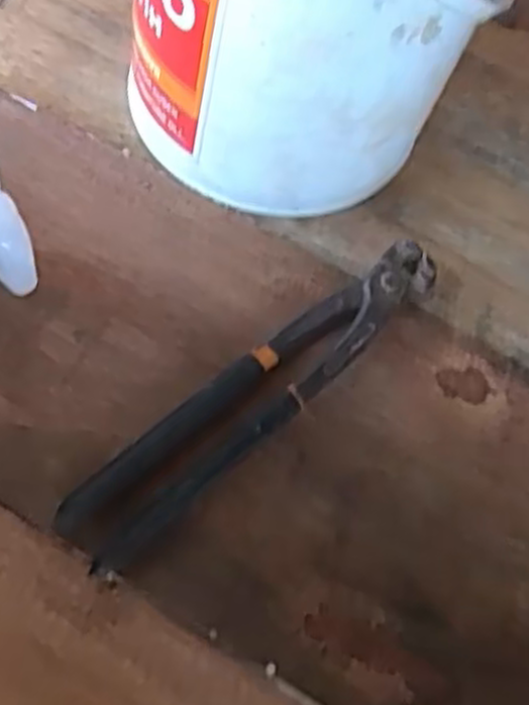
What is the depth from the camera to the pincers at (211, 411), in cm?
38.4
